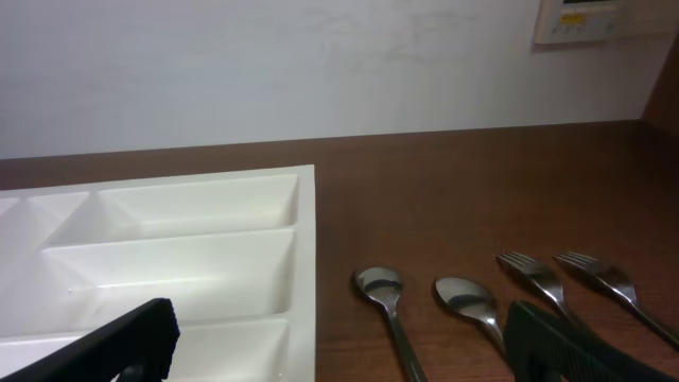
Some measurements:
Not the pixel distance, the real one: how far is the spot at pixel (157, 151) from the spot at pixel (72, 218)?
Looks like 27.0 cm.
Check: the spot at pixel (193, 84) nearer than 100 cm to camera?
Yes
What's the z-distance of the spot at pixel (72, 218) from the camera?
The spot at pixel (72, 218) sits about 36.2 cm away.
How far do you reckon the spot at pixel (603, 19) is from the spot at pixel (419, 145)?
It comes to 33.5 cm.
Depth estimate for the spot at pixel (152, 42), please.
53.3 cm from the camera.
